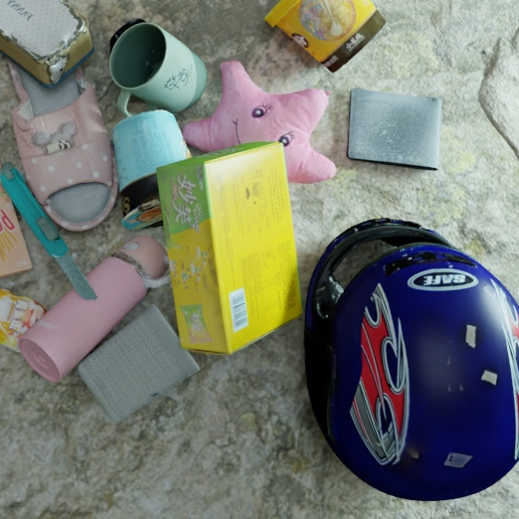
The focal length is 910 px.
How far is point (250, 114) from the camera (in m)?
1.08
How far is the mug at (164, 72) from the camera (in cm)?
110.6
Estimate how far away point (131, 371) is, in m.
1.00
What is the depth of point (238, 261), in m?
0.99
